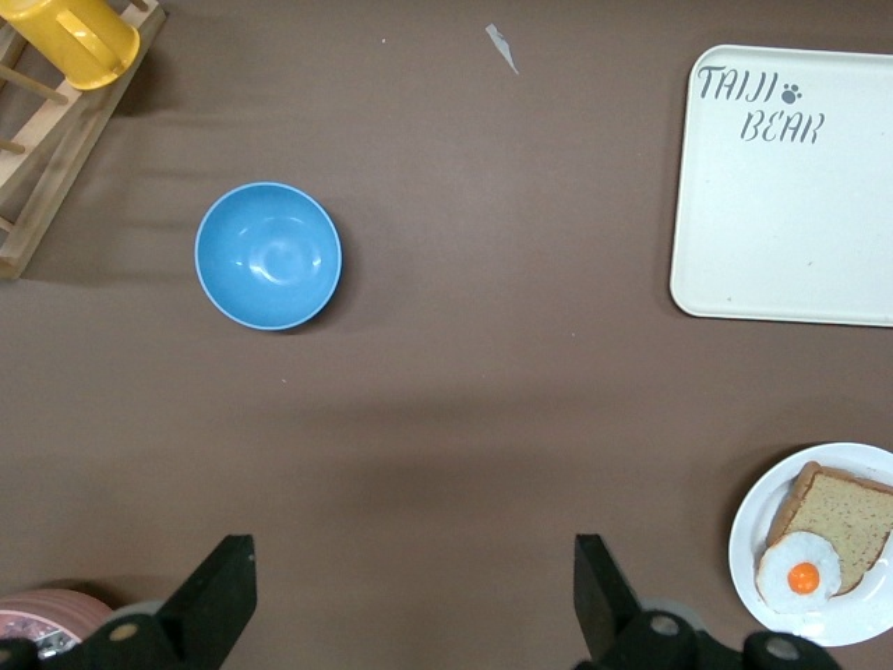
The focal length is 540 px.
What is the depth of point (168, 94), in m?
0.53
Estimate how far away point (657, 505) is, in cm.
57.4
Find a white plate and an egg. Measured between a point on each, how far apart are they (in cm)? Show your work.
White plate: pixel (786, 208), depth ≈ 54.7 cm
Egg: pixel (798, 572), depth ≈ 54.9 cm
Difference across the image ≈ 37.3 cm
Depth difference = 54.9 − 54.7 = 0.2 cm
Distance = √(difference across the image² + depth difference²) = √(37.3² + 0.2²) = 37.3 cm
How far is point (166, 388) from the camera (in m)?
0.56
